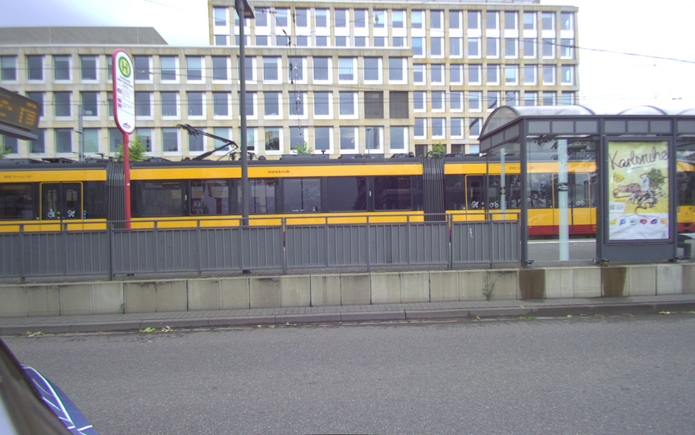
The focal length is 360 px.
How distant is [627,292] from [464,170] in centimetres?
862

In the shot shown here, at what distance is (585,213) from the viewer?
14.3 m

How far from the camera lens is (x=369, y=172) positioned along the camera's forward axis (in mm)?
14020

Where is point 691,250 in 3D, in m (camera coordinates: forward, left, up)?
(6.54, -6.32, -0.60)

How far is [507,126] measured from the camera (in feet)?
22.4

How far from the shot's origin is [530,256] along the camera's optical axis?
6245 mm

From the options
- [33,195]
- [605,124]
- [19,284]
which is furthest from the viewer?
[33,195]

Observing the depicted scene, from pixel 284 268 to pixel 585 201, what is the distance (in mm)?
13613

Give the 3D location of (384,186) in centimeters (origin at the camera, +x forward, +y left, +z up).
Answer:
(1402, -164, 113)

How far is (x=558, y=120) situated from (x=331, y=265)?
15.2 ft

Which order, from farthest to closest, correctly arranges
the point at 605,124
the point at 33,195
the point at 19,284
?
1. the point at 33,195
2. the point at 605,124
3. the point at 19,284

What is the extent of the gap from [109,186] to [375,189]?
10103mm

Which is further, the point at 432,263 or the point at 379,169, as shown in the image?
the point at 379,169

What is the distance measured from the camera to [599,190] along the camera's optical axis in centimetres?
625

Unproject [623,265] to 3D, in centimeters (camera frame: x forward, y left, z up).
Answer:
(616, -480, -82)

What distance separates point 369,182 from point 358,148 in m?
26.2

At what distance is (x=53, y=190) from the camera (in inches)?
525

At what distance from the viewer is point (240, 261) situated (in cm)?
598

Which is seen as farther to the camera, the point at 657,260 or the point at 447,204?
the point at 447,204

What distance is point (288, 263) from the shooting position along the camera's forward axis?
605 centimetres

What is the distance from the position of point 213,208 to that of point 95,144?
108 feet

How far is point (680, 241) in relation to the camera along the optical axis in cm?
647

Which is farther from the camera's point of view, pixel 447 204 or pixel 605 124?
pixel 447 204
